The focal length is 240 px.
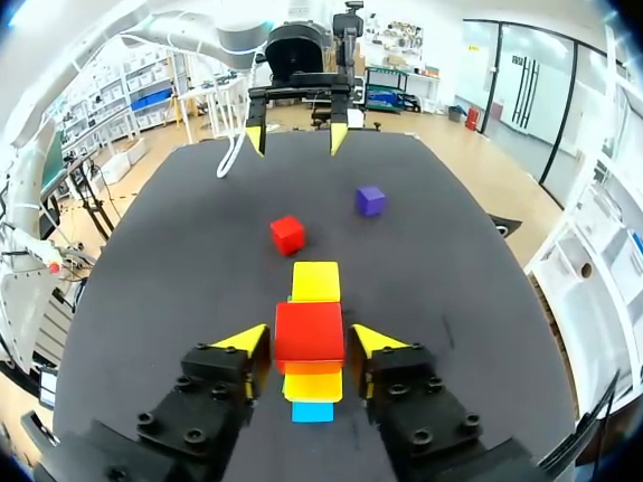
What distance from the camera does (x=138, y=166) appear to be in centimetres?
221.9

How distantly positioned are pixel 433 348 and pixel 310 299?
0.491 ft

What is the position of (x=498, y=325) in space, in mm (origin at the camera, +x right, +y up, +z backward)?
(210, -100, -209)

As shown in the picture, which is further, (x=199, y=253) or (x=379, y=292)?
(x=199, y=253)

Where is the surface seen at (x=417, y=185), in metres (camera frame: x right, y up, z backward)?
(0.176, 0.102, -0.399)

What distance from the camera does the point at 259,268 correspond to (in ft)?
0.87

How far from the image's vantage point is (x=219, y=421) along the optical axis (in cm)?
4.6

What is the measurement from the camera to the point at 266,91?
26.6 centimetres

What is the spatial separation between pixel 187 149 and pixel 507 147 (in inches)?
174.81

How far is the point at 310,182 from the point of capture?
0.39 metres

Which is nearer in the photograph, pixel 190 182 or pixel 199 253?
pixel 199 253

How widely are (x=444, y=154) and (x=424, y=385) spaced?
2.94 metres

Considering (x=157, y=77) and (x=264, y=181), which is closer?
(x=264, y=181)

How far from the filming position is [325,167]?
0.43 metres

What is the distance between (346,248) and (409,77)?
186.92 inches

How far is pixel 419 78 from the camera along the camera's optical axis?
3.46 m

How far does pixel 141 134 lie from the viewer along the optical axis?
124.30 inches

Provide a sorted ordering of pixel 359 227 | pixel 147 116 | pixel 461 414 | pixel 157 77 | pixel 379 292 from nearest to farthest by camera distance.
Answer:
pixel 461 414
pixel 379 292
pixel 359 227
pixel 157 77
pixel 147 116

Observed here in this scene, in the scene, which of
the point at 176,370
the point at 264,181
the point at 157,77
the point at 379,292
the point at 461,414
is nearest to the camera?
the point at 461,414

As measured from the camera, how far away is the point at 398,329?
0.713 feet

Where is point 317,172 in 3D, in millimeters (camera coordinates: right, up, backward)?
(-8, 124, -417)

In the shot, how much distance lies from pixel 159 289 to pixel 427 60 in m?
5.12

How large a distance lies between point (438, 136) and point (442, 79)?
2.00 meters
